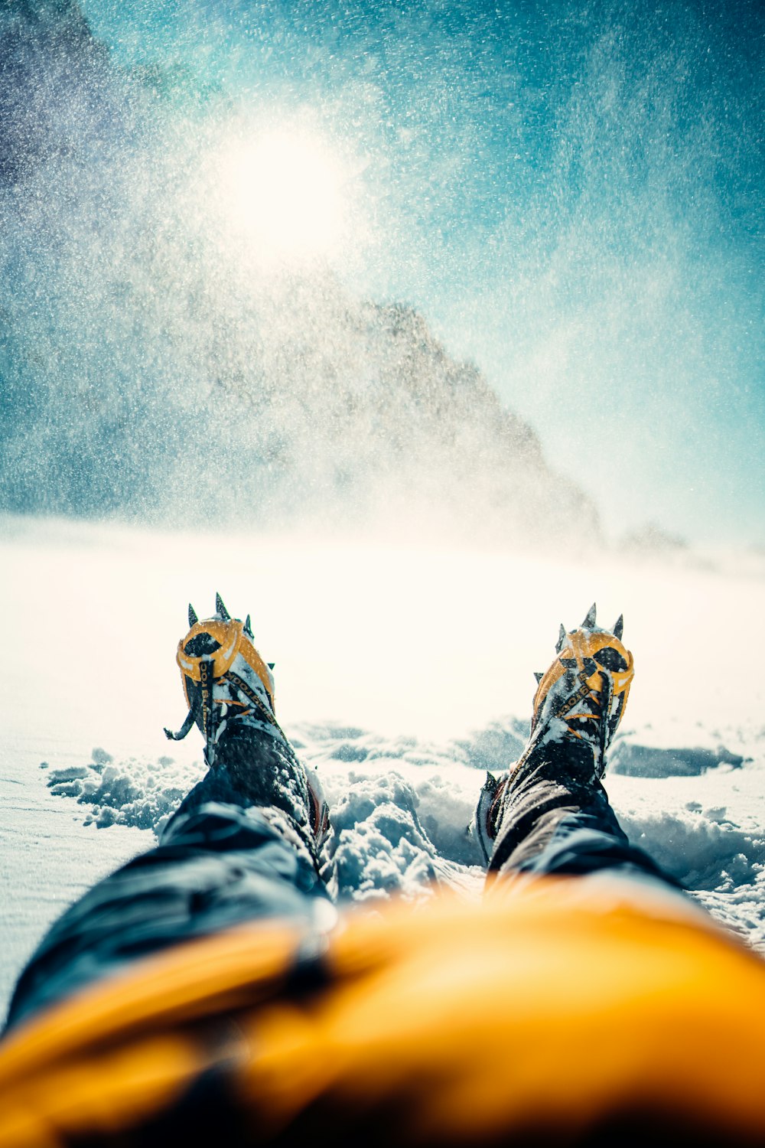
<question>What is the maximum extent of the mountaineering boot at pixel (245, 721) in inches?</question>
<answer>About 12.3 inches.</answer>
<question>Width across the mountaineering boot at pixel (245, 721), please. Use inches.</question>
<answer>I'd estimate 4.7 inches.</answer>
